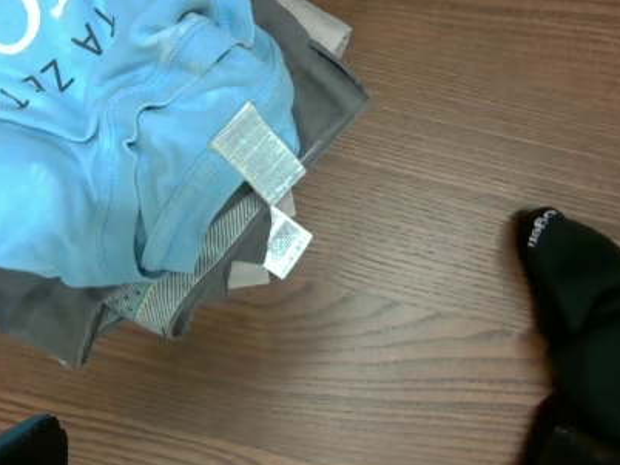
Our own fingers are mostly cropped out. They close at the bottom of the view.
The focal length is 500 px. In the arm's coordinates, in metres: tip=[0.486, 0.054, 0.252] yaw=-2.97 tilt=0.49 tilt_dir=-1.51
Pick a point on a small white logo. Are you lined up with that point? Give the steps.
Small white logo: at (549, 213)
Where the gripper would land: (283, 325)
Gap right in the picture ~ 0.173 m
Gap up in the picture ~ 0.077 m
Picture right, in the arm's axes = (cos(yaw), sin(yaw)) = (cos(-2.97), sin(-2.97)) = (-0.985, -0.171)
Picture up, in the arm's axes = (-sin(yaw), cos(yaw)) = (0.171, -0.985)
Move = gap right * picture right + gap up * picture up = 0.173 * (-0.985, -0.171) + 0.077 * (0.171, -0.985) = (-0.157, -0.105) m
New position = tip + move = (0.486, 0.054) + (-0.157, -0.105) = (0.329, -0.051) m
Length of the move = sqrt((-0.157)**2 + (-0.105)**2) = 0.189 m
Lined up (within 0.02 m)? 0.189 >= 0.02, so no
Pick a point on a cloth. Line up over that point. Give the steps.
Cloth: at (84, 187)
Where the gripper would land: (283, 325)
Gap right in the picture ~ -0.099 m
Gap up in the picture ~ 0.076 m
Picture right, in the arm's axes = (cos(yaw), sin(yaw)) = (cos(-2.97), sin(-2.97)) = (-0.985, -0.171)
Picture up, in the arm's axes = (-sin(yaw), cos(yaw)) = (0.171, -0.985)
Move = gap right * picture right + gap up * picture up = -0.099 * (-0.985, -0.171) + 0.076 * (0.171, -0.985) = (0.111, -0.058) m
New position = tip + move = (0.486, 0.054) + (0.111, -0.058) = (0.597, -0.004) m
Length of the move = sqrt(0.111**2 + (-0.058)**2) = 0.125 m
Lined up already (within 0.02 m)? 0.125 >= 0.02, so no
